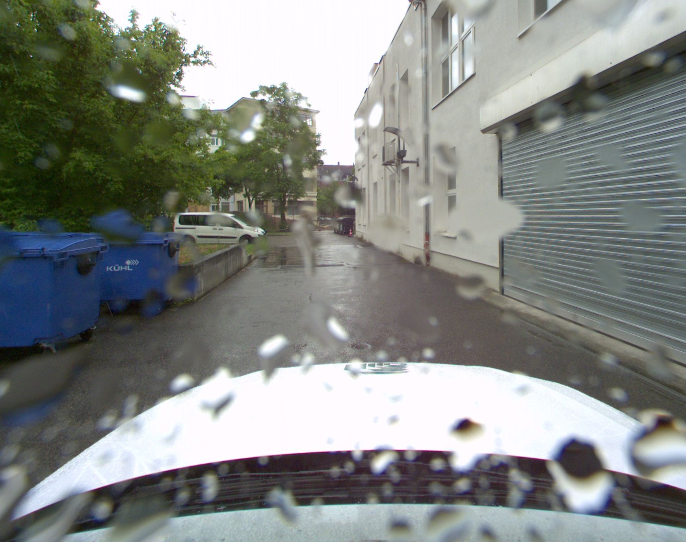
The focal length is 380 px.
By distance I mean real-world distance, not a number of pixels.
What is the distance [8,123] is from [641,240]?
11379 millimetres

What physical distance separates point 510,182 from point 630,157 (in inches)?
109

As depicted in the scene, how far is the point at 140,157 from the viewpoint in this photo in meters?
8.94

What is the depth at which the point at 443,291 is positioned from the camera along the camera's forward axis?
25.7 feet

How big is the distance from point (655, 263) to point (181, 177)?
1125 centimetres

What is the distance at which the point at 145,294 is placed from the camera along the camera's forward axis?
634 cm

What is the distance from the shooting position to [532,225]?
20.4 feet

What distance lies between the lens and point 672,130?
3.59 metres

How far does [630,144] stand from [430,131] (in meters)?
7.50

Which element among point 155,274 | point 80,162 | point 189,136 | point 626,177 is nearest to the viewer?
point 626,177

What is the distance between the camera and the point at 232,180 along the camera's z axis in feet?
120

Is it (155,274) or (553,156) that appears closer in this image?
(553,156)

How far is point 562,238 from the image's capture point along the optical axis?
555 cm

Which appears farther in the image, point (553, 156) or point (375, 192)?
point (375, 192)

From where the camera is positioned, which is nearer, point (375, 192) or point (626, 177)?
point (626, 177)

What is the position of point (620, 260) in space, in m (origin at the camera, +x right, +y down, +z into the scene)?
(3.43, -0.13, 4.50)

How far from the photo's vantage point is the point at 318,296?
25.5 ft

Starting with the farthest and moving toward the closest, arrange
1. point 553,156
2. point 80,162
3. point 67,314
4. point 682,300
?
point 80,162 > point 553,156 > point 67,314 > point 682,300

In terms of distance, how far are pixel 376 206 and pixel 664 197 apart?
1680 cm

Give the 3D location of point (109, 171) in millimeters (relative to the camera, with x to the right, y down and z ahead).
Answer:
(-5299, -2273, 8912)

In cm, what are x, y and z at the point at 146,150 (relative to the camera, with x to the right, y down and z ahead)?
(-456, -281, 900)

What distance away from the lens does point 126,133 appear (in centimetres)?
872

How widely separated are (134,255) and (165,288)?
0.68m
